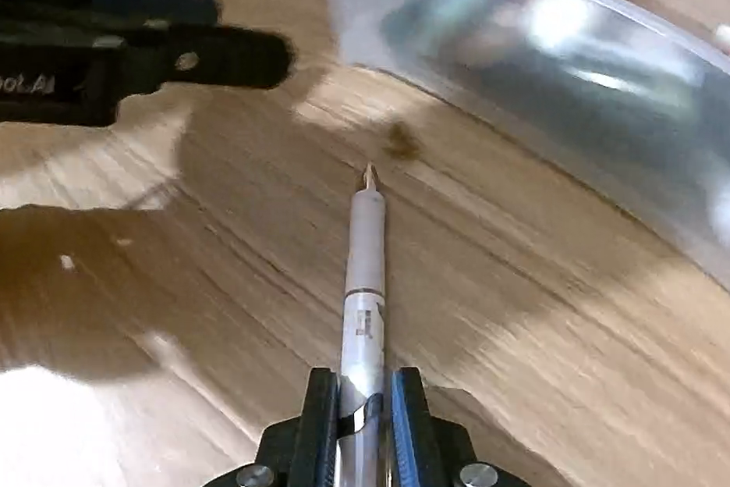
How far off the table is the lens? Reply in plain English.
The camera is at 5 in.
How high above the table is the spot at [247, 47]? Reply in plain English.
Its height is 2 in.
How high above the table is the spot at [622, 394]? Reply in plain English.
Its height is 0 in.
